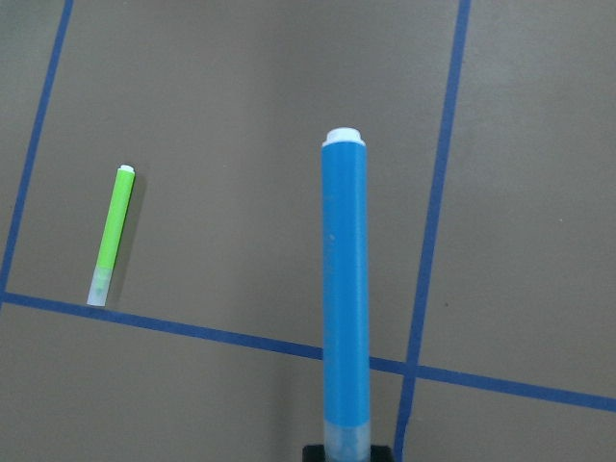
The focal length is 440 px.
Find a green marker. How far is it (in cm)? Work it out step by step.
Location: (120, 196)
Endpoints: (95, 305), (127, 166)
Size in pixels = √((127 − 95)² + (305 − 166)²) = 143 px
True size ≈ 13.1 cm
Distance from the camera = focal length × true size ÷ size in pixels = 440 × 13.1 ÷ 143 = 40.3 cm
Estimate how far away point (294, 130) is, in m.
0.410
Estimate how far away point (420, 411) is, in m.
0.359
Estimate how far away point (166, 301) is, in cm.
40.4
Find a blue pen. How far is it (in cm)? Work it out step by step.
Location: (343, 154)
Endpoints: (324, 295), (367, 294)
Size in pixels = √((367 − 324)² + (295 − 294)²) = 43 px
True size ≈ 1.4 cm
Distance from the camera = focal length × true size ÷ size in pixels = 440 × 1.4 ÷ 43 = 14.3 cm
